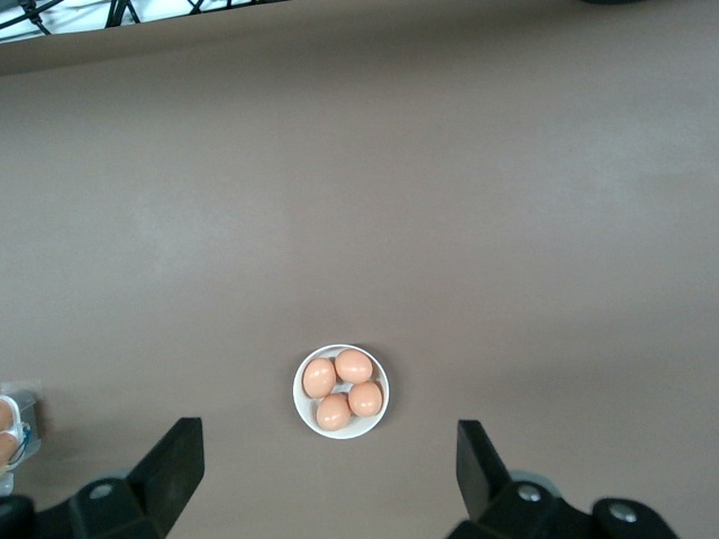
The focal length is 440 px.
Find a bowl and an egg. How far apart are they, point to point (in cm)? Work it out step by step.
Bowl: pixel (361, 426), depth ≈ 54.1 cm
Egg: pixel (333, 412), depth ≈ 53.2 cm
Gap in the image plane ≈ 4.0 cm
Depth gap = 54.1 − 53.2 = 0.9 cm
Distance = √(gap in the image plane² + depth gap²) = √(4.0² + 0.9²) = 4.1 cm
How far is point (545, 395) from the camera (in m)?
0.571
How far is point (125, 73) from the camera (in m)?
0.580
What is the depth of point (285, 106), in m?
0.573
